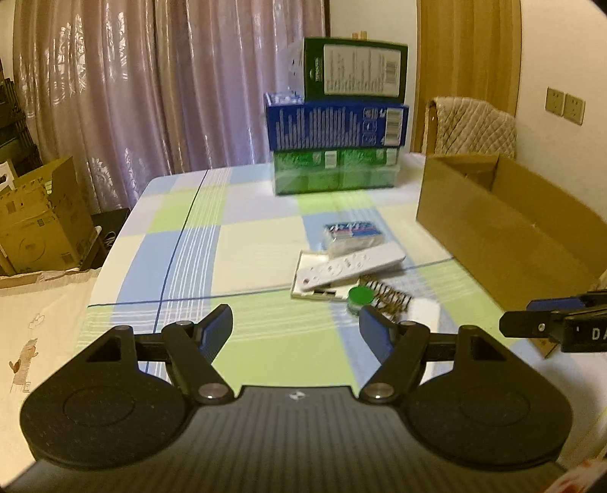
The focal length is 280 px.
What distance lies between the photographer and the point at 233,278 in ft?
1.252

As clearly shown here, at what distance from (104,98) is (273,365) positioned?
1.579 m

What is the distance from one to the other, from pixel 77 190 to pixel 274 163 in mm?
974

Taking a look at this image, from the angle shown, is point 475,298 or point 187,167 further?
point 187,167

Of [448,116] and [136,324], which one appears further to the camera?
[448,116]

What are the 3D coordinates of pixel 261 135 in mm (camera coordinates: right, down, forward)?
(-189, -565, 1441)

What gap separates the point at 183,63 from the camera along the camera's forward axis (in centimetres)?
112.2

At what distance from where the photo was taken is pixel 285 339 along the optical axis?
300 millimetres

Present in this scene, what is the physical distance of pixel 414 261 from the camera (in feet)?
1.304

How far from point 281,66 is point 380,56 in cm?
100.6

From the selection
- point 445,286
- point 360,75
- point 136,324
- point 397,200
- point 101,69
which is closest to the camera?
point 136,324

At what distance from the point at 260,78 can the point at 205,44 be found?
0.349 metres

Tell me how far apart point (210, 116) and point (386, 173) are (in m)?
1.110

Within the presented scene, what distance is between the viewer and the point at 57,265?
82.2 centimetres

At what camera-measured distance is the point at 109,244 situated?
3.937 ft

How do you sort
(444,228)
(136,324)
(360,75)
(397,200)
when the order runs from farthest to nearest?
(397,200) → (360,75) → (444,228) → (136,324)

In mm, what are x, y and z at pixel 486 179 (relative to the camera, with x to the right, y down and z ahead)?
(386, -126, 473)

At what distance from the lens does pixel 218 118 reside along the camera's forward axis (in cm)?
134.4

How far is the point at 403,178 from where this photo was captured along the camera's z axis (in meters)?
0.638

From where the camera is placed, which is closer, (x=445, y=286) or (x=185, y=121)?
(x=445, y=286)

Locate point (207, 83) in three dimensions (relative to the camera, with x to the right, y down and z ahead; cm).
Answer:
(-45.2, -79.6, 122.1)

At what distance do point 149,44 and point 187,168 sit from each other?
725 millimetres

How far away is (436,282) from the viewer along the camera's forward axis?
0.360 meters
